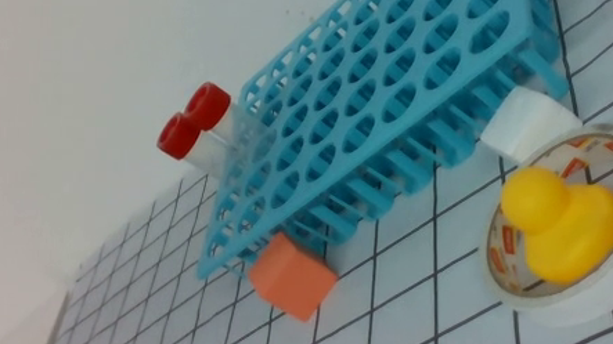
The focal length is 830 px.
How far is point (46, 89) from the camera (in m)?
0.752
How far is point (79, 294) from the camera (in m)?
0.820
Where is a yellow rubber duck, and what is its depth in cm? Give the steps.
Position in the image: (570, 225)
Opposite edges: (543, 168), (590, 270)
Apparent span = √((590 - 543)² + (270 - 168)²) = 112 px
Actual span ≈ 4.6 cm
Depth = focal length × actual span / apparent span = 830 × 4.6 / 112 = 34.1 cm
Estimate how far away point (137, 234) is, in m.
0.792
